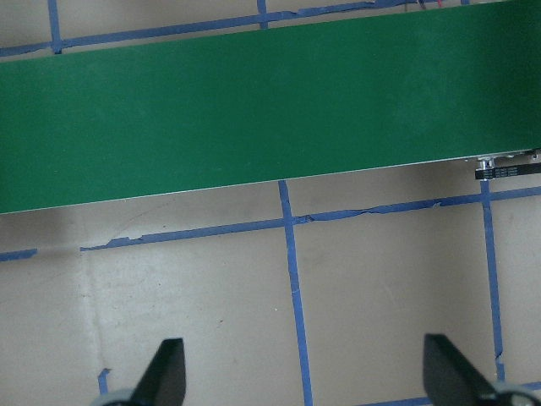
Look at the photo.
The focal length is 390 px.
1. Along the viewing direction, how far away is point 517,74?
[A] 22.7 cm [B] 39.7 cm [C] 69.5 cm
B
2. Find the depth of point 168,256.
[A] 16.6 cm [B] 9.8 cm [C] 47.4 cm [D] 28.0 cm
C
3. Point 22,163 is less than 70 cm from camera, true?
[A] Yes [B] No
A
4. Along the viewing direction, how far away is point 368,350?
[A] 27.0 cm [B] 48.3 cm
B
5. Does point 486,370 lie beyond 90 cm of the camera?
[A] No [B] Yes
A
